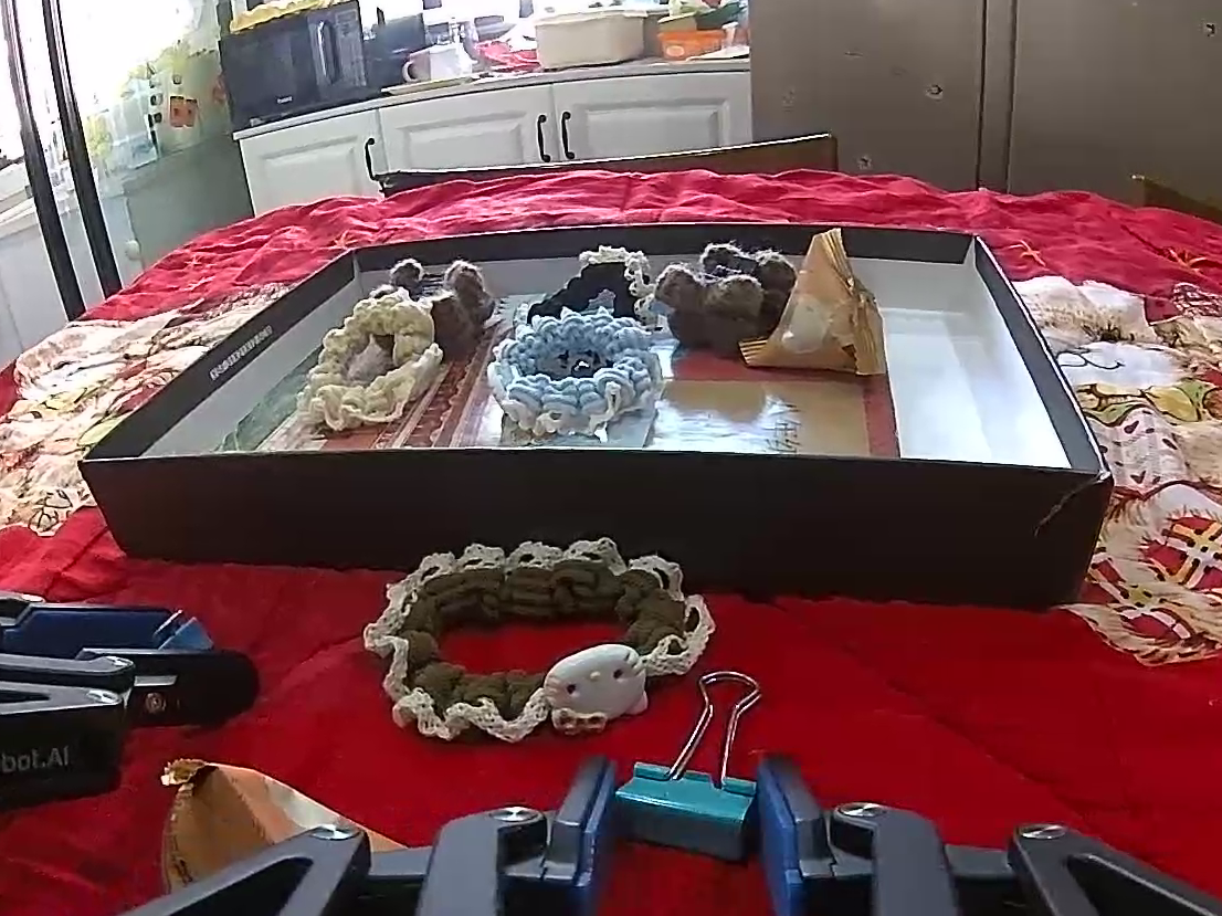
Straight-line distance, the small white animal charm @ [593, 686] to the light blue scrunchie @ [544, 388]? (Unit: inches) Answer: I'd say 5.0 in.
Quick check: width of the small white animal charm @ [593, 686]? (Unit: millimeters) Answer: Probably around 22 mm.
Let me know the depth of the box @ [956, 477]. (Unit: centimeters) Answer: Its depth is about 18.3 cm.
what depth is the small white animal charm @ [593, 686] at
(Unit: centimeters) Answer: It's about 17.9 cm away.
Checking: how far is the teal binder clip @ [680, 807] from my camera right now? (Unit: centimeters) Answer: Looks like 14.4 cm.
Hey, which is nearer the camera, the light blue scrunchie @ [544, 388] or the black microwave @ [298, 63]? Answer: The light blue scrunchie is closer.
